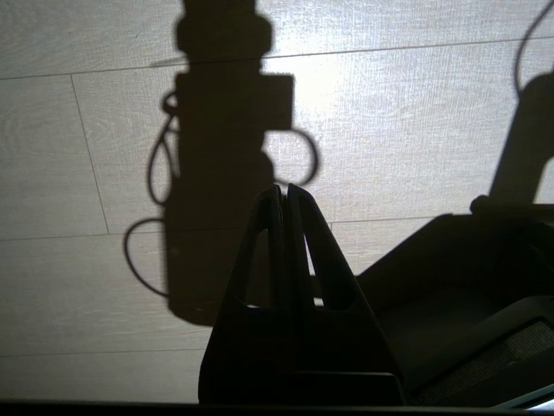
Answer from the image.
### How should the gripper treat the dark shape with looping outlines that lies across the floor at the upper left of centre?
It should not attempt to grasp it, as it is only a shadow.

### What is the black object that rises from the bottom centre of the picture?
It is a robotic gripper with its pointed fingers brought together.

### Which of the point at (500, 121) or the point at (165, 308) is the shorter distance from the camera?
The point at (500, 121)

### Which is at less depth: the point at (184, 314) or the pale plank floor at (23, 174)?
The pale plank floor at (23, 174)

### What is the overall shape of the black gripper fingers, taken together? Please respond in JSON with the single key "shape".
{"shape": "triangular"}

